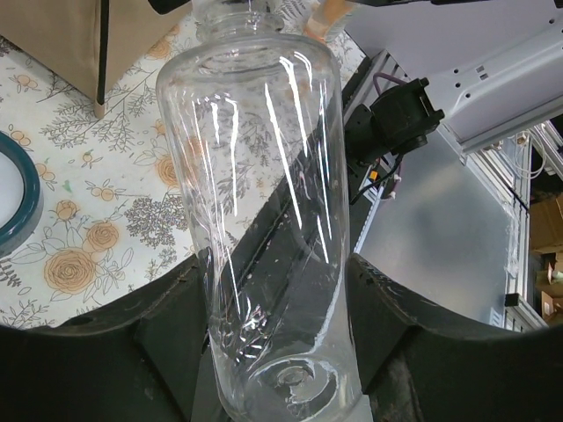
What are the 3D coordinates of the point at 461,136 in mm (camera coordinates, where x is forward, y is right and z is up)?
(809, 424, 184)

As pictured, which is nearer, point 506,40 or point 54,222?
point 54,222

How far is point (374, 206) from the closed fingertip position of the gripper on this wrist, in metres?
0.438

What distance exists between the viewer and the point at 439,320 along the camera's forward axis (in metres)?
0.076

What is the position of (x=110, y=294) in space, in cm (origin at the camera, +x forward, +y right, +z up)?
(31.6, -16.0, -7.5)

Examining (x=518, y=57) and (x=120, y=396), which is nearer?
(x=120, y=396)

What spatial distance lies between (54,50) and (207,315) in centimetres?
31.2

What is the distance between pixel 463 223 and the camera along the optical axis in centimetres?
70.2

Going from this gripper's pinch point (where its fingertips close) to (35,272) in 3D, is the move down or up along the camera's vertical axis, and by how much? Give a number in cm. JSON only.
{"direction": "down", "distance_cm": 3.0}

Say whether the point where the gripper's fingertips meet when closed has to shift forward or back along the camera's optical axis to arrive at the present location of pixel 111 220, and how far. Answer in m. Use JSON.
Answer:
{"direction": "forward", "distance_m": 0.186}

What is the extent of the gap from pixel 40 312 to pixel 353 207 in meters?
0.408

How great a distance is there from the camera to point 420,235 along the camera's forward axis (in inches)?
23.98

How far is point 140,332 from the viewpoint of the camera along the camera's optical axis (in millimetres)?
69

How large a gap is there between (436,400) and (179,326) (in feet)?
0.215

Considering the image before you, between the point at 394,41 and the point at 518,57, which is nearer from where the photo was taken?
the point at 518,57

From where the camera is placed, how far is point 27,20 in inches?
11.43

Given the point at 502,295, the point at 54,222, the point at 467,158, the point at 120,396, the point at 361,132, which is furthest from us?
the point at 467,158

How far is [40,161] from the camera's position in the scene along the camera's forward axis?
0.317 metres

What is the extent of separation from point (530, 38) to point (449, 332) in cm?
47.6

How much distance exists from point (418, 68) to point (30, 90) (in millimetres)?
709

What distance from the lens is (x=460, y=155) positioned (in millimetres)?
791

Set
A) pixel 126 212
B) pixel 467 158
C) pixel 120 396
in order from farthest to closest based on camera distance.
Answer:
pixel 467 158 > pixel 126 212 > pixel 120 396

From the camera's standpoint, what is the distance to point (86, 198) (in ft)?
1.079

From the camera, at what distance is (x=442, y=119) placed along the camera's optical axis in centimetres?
44.2

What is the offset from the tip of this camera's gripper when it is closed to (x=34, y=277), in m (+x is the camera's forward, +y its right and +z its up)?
(0.139, -0.209, -0.034)

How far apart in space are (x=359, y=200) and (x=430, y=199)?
205mm

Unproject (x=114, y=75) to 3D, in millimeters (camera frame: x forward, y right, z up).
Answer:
(355, -175, 145)
